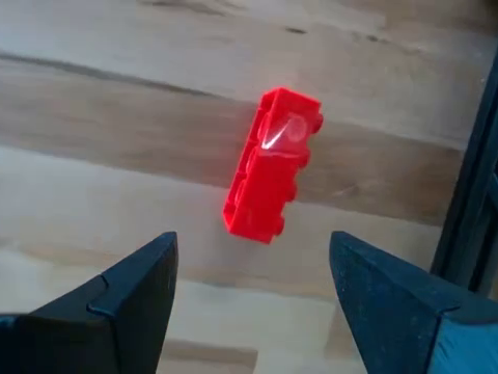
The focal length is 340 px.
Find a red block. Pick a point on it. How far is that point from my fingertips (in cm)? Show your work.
Where the fingertips would meet: pixel (257, 244), depth ≈ 10.9 cm
Red block: pixel (288, 117), depth ≈ 14.5 cm
Forward = object depth - fingertip depth = 14.5 - 10.9 = 3.6 cm
Right of the fingertips ≈ 1.7 cm
Down from the fingertips ≈ -4.8 cm
Straight-line distance = √(forward² + right² + down²) = √(3.6² + 1.7² + (-4.8)²) = 6.2 cm
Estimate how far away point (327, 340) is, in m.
0.203
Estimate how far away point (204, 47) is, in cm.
16.4
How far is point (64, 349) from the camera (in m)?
0.043
